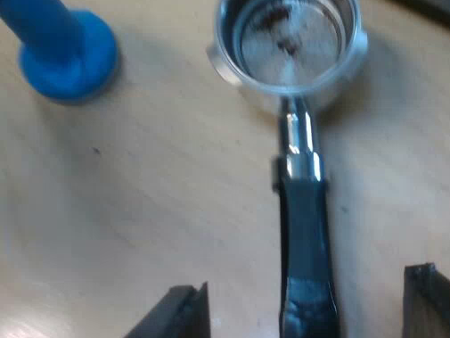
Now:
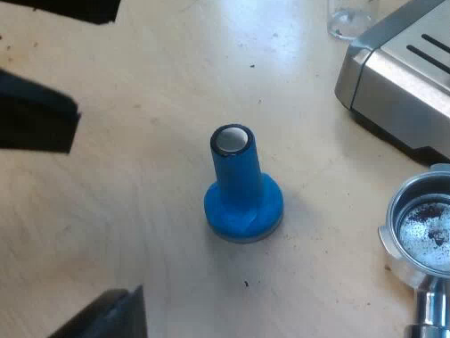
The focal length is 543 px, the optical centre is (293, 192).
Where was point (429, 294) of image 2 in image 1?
[290, 117]
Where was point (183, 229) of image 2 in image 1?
[6, 104]
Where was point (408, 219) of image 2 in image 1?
[251, 30]
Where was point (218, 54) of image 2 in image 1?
out of view
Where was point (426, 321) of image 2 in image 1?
[291, 149]
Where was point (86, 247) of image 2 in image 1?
out of view
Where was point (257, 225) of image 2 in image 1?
[86, 79]
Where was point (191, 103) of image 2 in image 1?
out of view
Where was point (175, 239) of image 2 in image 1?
[0, 118]
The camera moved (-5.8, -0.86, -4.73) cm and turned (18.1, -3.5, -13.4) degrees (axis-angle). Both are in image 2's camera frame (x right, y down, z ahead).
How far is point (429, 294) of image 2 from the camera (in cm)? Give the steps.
In image 1: (290, 117)
Lens distortion: small
Without the rotation = (290, 117) rotated by (-18.1, 3.5, 13.4) degrees = (321, 294)
Parallax in x = 321 - 429 = -108 px
Pixels from centre = 321 - 293 = 28 px
Depth = (focal length * move right - pixels from centre * move ahead) / parallax = (543 * (-5.8) - 28 * (-4.73)) / (-108) = (-3149.4 - (-132.44)) / (-108) = -3016.96 / (-108) = 27.9 cm
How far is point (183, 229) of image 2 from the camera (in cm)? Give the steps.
In image 1: (6, 104)
Lens distortion: small
Without the rotation = (6, 104) rotated by (-18.1, 3.5, 13.4) degrees = (59, 218)
Parallax in x = 59 - 183 = -124 px
Pixels from centre = 59 - 293 = -234 px
Depth = (focal length * move right - pixels from centre * move ahead) / parallax = (543 * (-5.8) - (-234) * (-4.73)) / (-124) = (-3149.4 - 1106.82) / (-124) = -4256.22 / (-124) = 34.3 cm
